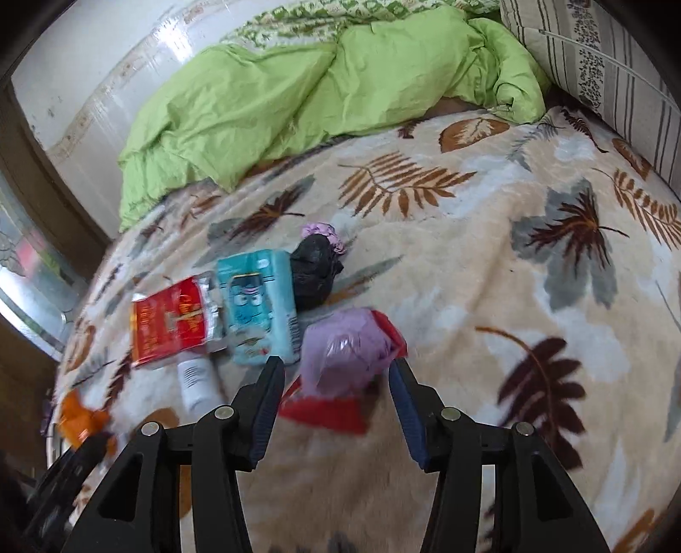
distance from the spot at x=398, y=113 to the spot at x=296, y=156, in m? A rough figure will do.

approximately 0.20 meters

Let me know the depth of the spot at x=170, y=346. In m, please. A rough figure will do.

approximately 0.16 meters

By what amount is the spot at x=296, y=156 deeper than the spot at x=278, y=434, in m? A rough figure will do.

approximately 0.27 meters

whats closer to the camera the spot at x=398, y=113 or the spot at x=395, y=208

the spot at x=395, y=208

Between the spot at x=386, y=364 and the spot at x=193, y=370, which is nearer the lens?

the spot at x=386, y=364

